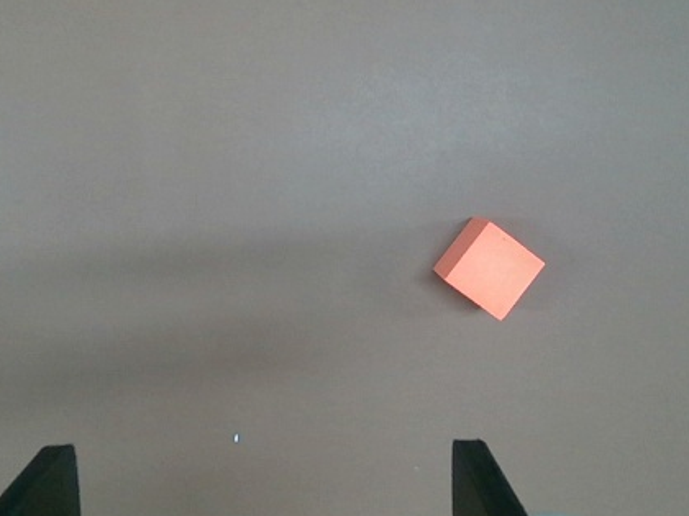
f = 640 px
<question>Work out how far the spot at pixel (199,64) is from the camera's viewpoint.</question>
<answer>About 563 mm</answer>
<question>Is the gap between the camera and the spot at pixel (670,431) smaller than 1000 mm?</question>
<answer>Yes</answer>
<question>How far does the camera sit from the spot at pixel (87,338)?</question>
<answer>About 592 mm</answer>
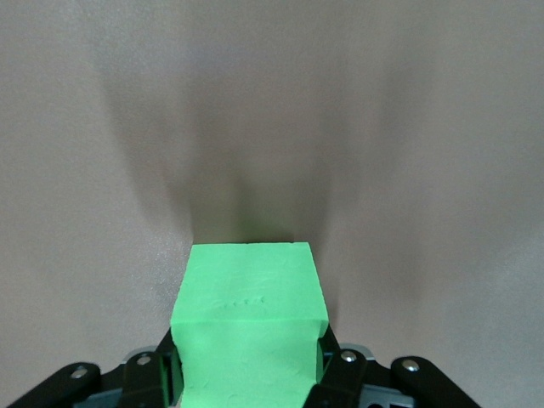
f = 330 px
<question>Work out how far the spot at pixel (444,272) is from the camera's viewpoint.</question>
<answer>About 202 mm</answer>
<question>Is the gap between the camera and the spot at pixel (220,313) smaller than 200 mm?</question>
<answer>Yes</answer>
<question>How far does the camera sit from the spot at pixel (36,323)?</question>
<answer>About 175 mm</answer>
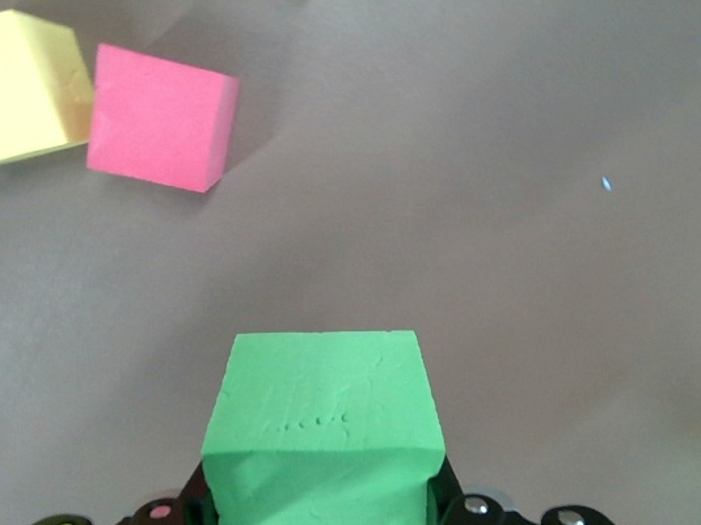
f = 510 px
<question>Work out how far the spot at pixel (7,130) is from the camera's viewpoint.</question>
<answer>About 248 mm</answer>
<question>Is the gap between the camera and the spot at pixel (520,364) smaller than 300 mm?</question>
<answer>No</answer>
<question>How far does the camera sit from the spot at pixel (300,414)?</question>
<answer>About 137 mm</answer>
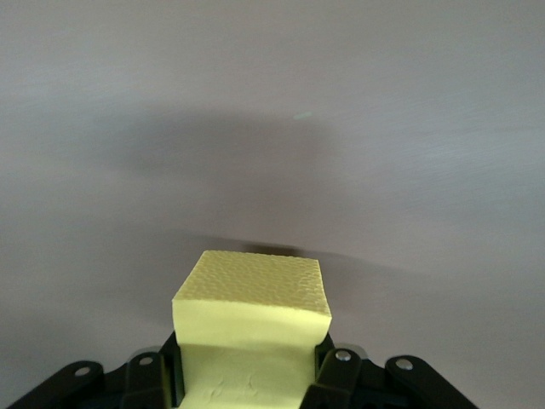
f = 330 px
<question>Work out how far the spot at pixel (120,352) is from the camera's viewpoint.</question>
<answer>About 224 mm</answer>
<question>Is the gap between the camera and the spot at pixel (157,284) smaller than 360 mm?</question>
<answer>Yes</answer>
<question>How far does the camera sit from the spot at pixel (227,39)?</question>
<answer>About 181 mm</answer>
